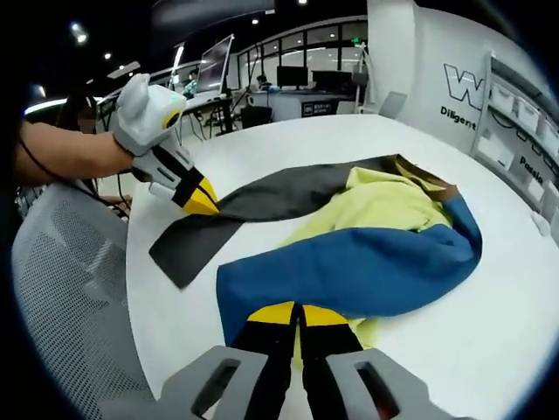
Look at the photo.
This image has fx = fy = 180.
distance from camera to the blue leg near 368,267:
146 mm
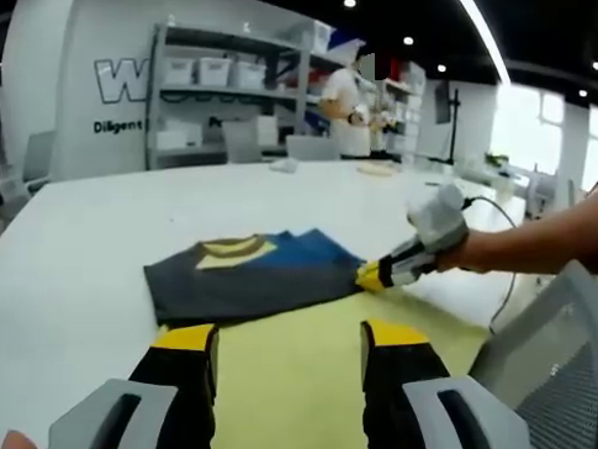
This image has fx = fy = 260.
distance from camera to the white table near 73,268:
313 mm
